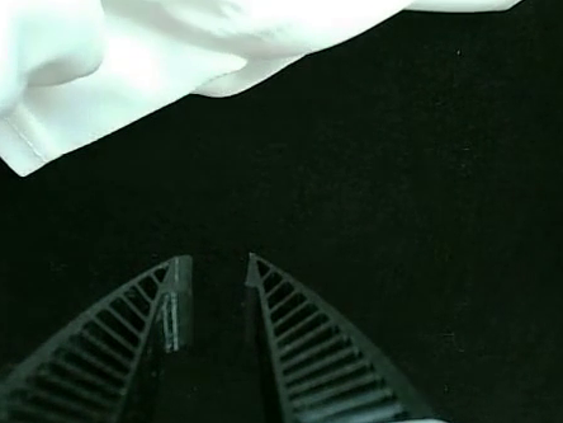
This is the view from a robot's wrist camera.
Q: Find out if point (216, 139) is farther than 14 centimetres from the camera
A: yes
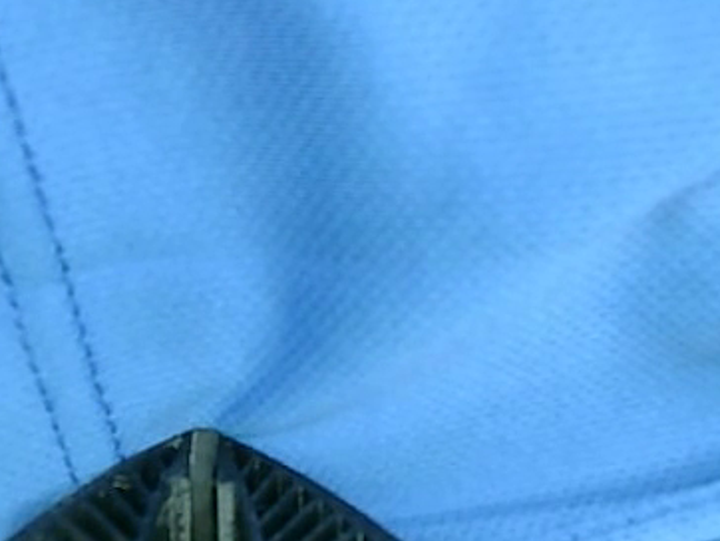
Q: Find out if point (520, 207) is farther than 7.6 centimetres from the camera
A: yes
